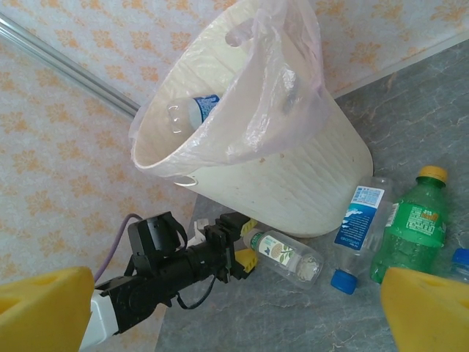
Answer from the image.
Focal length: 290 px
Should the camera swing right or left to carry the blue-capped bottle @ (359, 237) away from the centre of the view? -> left
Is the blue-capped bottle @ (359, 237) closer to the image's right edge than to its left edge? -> yes
